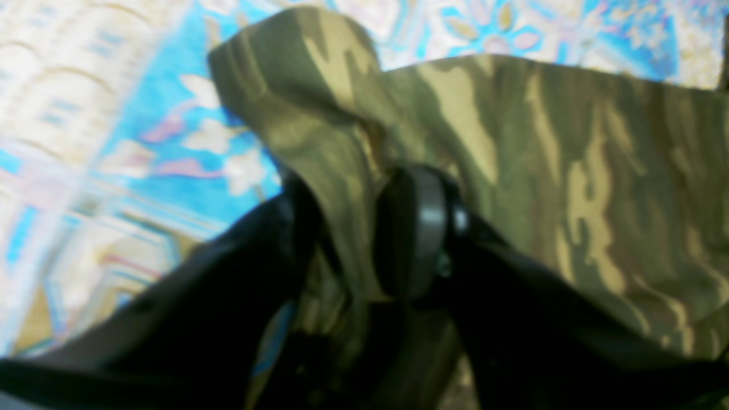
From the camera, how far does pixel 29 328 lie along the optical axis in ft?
0.273

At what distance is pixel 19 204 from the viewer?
86mm

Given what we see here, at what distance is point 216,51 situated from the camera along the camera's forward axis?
0.108 meters

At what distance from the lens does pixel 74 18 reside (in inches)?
3.81

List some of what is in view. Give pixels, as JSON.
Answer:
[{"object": "T-shirt", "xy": [557, 171]}]

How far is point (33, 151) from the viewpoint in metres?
0.089
